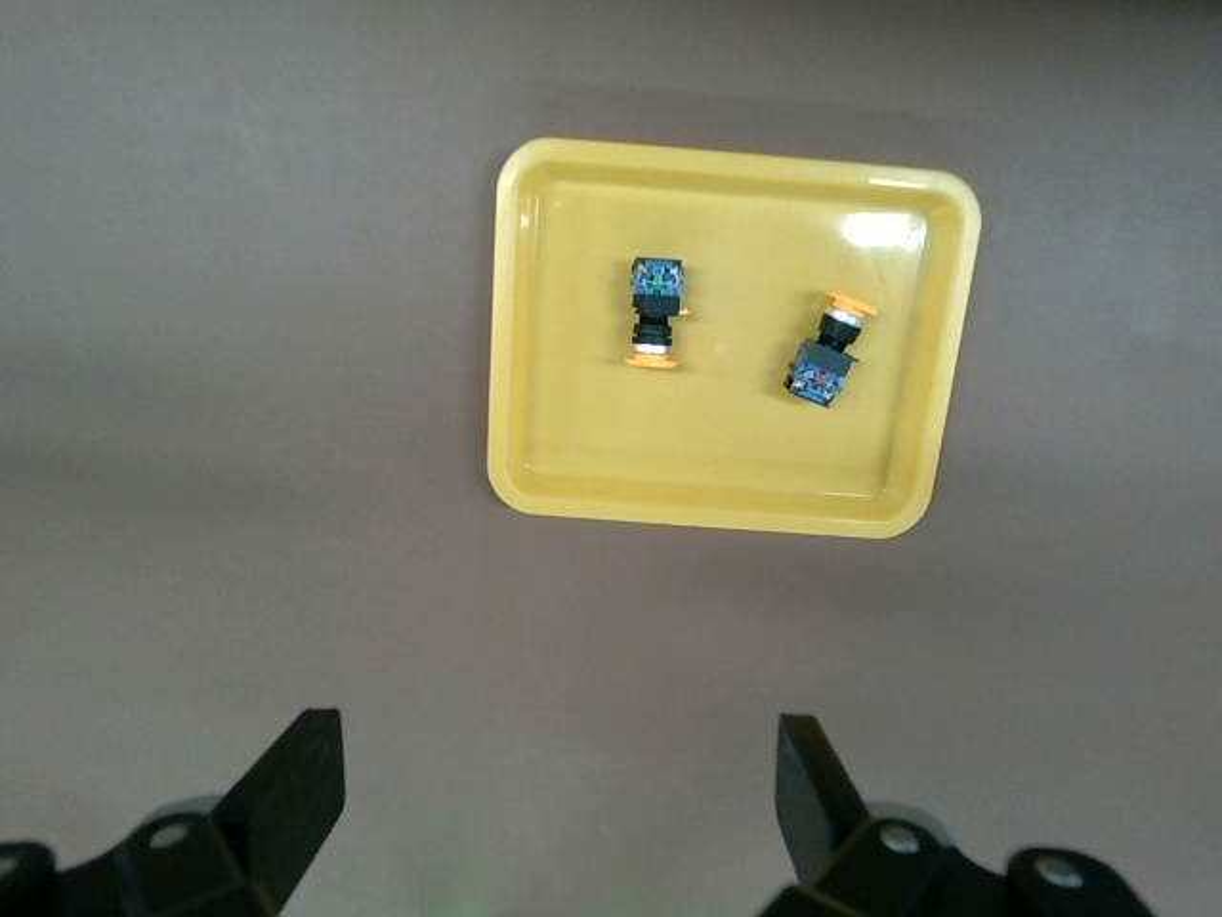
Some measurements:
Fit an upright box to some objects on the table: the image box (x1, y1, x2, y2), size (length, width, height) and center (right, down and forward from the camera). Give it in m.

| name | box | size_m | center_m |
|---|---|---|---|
| yellow plastic tray | [487, 139, 980, 537] | [0.333, 0.264, 0.026] | [0.082, -0.080, 0.541] |

